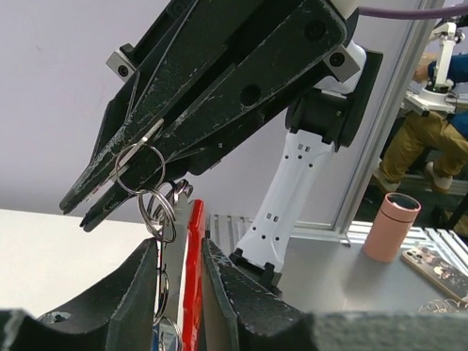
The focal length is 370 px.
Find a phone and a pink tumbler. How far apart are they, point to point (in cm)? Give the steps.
Phone: pixel (426, 260), depth ≈ 75.7 cm
Pink tumbler: pixel (398, 212), depth ≈ 69.9 cm
Offset across the image ≈ 13.6 cm
Depth offset = 75.7 - 69.9 = 5.8 cm
Straight-line distance = √(offset across the image² + depth offset²) = √(13.6² + 5.8²) = 14.8 cm
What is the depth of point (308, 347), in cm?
3.8
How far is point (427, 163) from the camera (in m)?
2.30
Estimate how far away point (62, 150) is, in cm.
77.7
